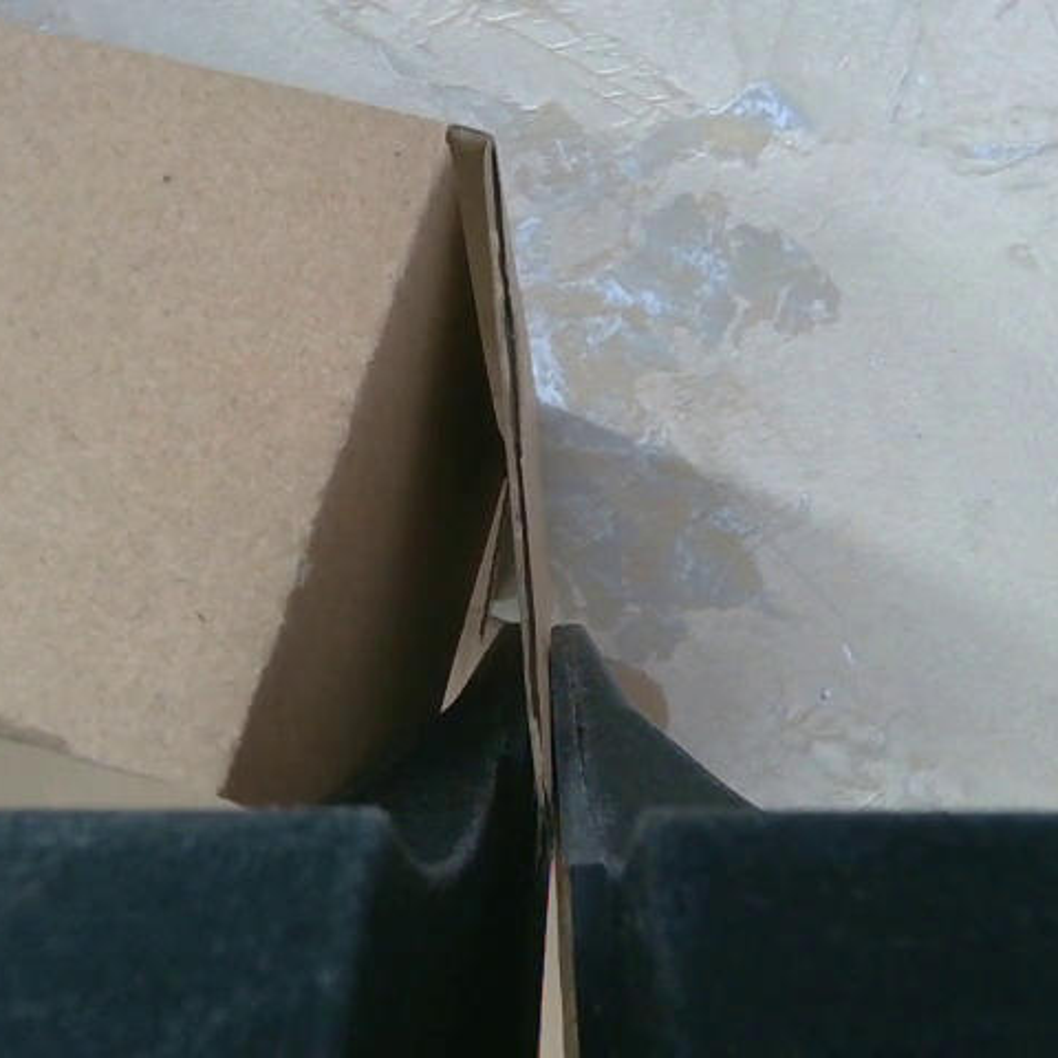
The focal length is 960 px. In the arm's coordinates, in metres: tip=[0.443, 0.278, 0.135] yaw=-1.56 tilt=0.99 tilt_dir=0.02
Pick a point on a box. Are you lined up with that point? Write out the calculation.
Box: at (69, 446)
Spot straight below the gripper: (553, 639)
Offset right in the image: about -0.042 m
Offset up in the image: about 0.018 m
Image right, in the arm's axes = (cos(yaw), sin(yaw)) = (cos(-1.56), sin(-1.56)) = (0.011, -1.000)
Image up, in the arm's axes = (-sin(yaw), cos(yaw)) = (1.000, 0.011)
Move = offset right * image right + offset up * image up = -0.042 * (0.011, -1.000) + 0.018 * (1.000, 0.011) = (0.018, 0.042) m
Target = tip + move = (0.443, 0.278) + (0.018, 0.042) = (0.461, 0.320) m
Length of the move = sqrt(0.018^2 + 0.042^2) = 0.046 m
Lined up (within 0.02 m)? 0.046 >= 0.02, so no
